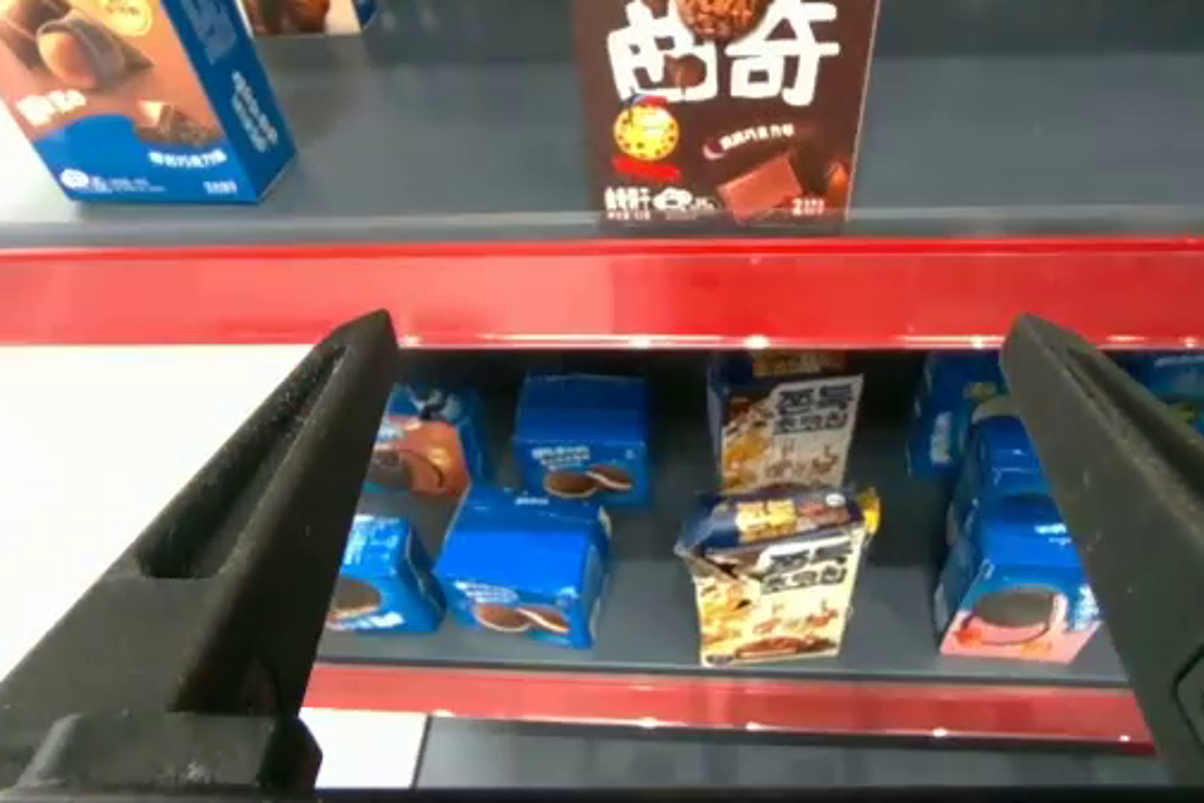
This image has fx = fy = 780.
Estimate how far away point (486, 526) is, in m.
0.56
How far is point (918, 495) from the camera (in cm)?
65.0
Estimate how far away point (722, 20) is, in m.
0.23
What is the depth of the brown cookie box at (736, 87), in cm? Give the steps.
True span ≈ 8.7 cm
Edges: (584, 87), (865, 87)
Span in the image = 865 - 584 = 281 px
Distance from the camera = focal length × true span / span in the image = 780 × 8.7 / 281 = 24.1 cm
